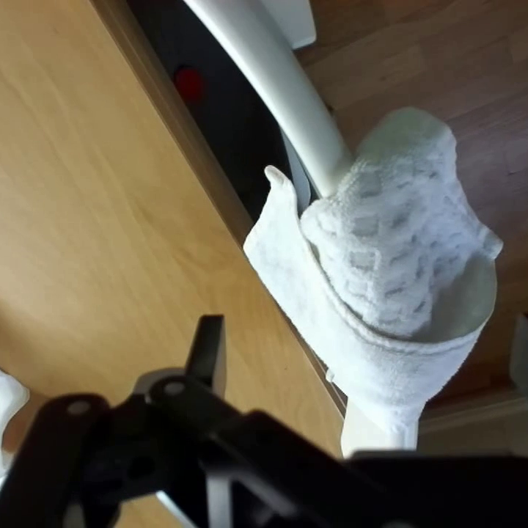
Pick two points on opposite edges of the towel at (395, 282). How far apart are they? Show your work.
Real size ≈ 14.2 cm
Opposite edges: (295, 327), (496, 237)
Size in the image = √((496 - 295)² + (327 - 237)²) = 220 px
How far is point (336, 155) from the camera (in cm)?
24.6
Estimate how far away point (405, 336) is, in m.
0.282
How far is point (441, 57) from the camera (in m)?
1.044
